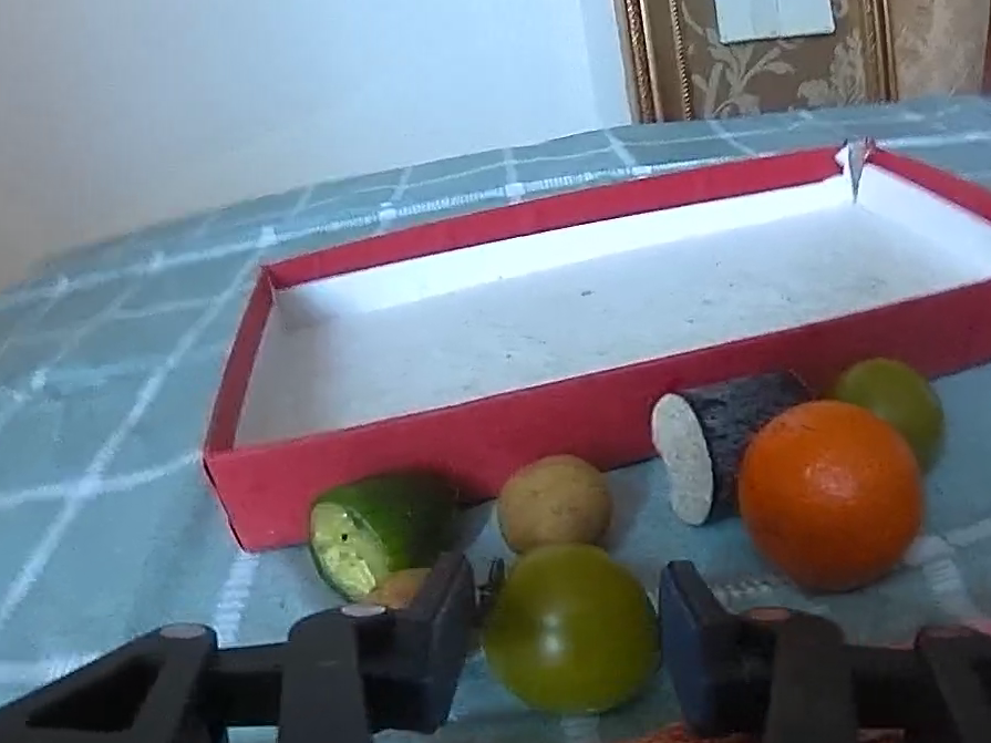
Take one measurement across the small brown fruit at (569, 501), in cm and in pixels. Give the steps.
True size ≈ 2.8 cm
Edge pixels: (495, 510), (611, 496)
Size in pixels = √((611 − 495)² + (510 − 496)²) = 117 px
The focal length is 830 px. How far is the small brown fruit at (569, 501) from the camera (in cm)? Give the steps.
Depth = focal length × true size ÷ size in pixels = 830 × 2.8 ÷ 117 = 19.9 cm
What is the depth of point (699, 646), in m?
0.103
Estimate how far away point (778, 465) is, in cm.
17.0
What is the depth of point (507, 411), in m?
0.219
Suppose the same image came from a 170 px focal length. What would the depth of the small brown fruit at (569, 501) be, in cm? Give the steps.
Depth = focal length × true size ÷ size in pixels = 170 × 2.8 ÷ 117 = 4.1 cm
